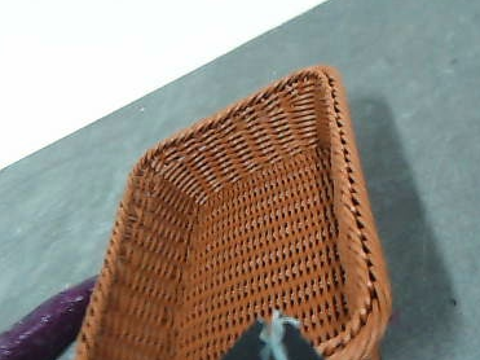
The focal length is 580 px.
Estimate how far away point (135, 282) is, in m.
0.398
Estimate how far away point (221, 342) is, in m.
0.371
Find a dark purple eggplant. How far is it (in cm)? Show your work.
Position in the image: (18, 354)
Opposite edges: (20, 319), (54, 359)
Apparent span = sqrt((54 - 20)**2 + (359 - 319)**2) = 52 px
Physical span ~ 4.0 cm
Depth = focal length * physical span / apparent span = 580 * 4.0 / 52 = 44.6 cm
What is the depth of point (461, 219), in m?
0.359
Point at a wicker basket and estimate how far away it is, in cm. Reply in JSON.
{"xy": [246, 220], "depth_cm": 45.0}
